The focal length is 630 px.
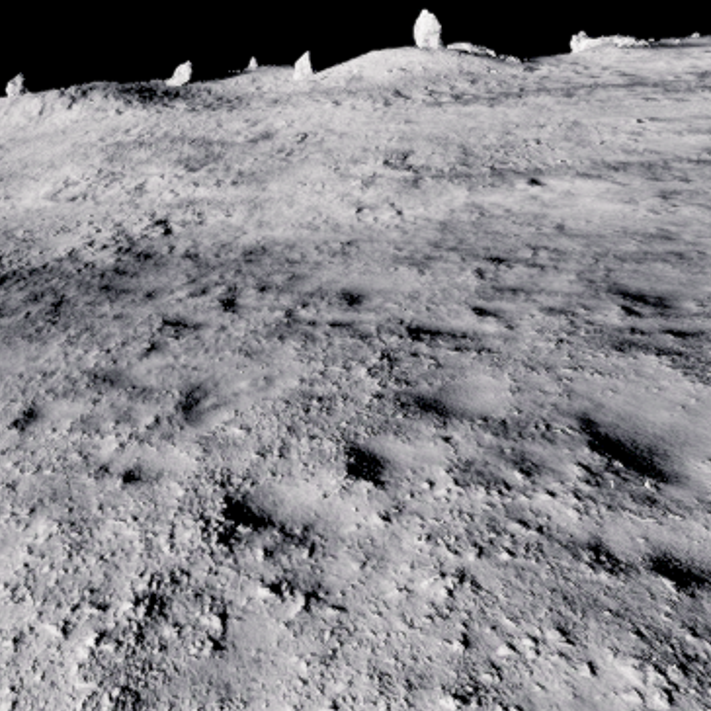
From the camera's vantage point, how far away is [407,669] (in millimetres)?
3097

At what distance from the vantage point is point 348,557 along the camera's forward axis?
3.95 meters

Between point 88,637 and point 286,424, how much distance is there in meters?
2.72

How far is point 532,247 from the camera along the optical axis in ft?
39.8

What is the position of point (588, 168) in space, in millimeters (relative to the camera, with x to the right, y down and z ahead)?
(6883, -5507, 19570)

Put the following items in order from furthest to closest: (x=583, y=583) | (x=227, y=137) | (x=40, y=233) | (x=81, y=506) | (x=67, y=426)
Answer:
(x=227, y=137), (x=40, y=233), (x=67, y=426), (x=81, y=506), (x=583, y=583)

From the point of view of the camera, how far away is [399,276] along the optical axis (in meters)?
11.0

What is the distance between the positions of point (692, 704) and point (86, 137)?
55731mm

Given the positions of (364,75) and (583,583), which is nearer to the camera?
(583,583)

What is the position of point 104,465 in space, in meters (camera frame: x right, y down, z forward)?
(-2.30, 1.01, 5.52)

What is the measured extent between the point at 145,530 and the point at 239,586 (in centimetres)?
109

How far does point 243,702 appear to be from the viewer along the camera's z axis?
3.00 meters

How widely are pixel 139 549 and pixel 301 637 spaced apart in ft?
5.08

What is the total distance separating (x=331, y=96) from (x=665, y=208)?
39.3m

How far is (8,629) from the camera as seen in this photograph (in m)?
3.64

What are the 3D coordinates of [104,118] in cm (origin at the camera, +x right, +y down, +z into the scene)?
(-2341, -2189, 5783)

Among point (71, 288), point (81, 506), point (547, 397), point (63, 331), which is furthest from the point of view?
point (71, 288)

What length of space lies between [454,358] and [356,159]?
21.9 meters

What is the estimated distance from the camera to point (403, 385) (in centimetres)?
643

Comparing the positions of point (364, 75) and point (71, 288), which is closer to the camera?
point (71, 288)

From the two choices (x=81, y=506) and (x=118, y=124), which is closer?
(x=81, y=506)

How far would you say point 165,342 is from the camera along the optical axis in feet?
28.7

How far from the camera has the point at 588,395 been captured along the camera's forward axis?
578cm
